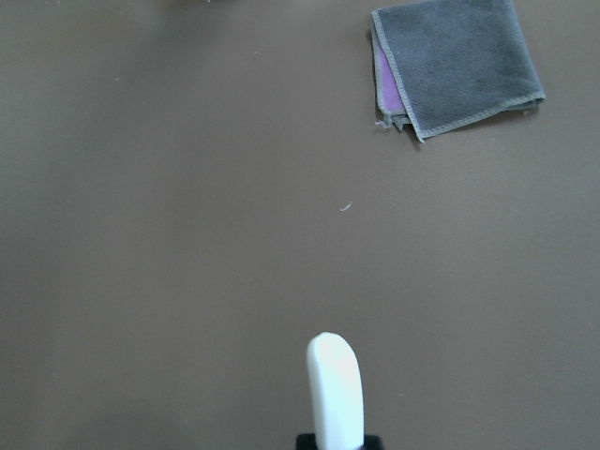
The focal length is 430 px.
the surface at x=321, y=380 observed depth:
5.3 inches
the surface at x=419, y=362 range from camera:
12.2 inches
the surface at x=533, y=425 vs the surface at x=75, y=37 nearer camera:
the surface at x=533, y=425
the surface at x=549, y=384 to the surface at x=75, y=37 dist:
21.1 inches
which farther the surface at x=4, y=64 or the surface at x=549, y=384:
the surface at x=4, y=64
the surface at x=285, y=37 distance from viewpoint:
16.4 inches
